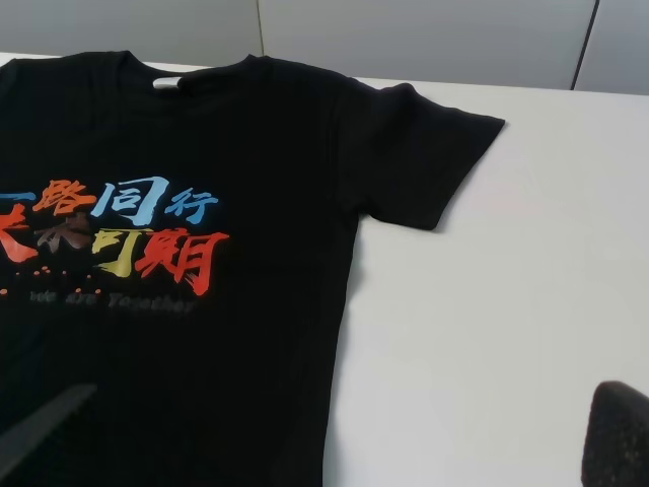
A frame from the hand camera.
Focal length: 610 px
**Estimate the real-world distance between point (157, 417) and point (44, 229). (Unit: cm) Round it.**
22 centimeters

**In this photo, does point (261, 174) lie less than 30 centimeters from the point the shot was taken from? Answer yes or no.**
no

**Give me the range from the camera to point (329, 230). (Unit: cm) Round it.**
51 centimeters

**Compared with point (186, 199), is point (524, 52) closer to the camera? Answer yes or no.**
no

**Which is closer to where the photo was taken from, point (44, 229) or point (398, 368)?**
point (398, 368)

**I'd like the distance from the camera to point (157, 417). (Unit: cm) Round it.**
41 centimeters

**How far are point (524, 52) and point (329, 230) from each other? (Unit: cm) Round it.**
40 centimeters

